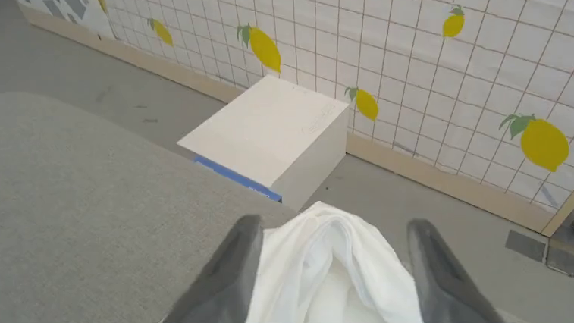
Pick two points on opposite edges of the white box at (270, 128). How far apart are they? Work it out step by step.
Real size ≈ 27.3 cm
Opposite edges: (227, 104), (336, 166)
Apparent size = √((336 − 227)² + (166 − 104)²) = 125 px
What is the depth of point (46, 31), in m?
1.33
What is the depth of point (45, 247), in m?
0.29
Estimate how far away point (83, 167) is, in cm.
35.9
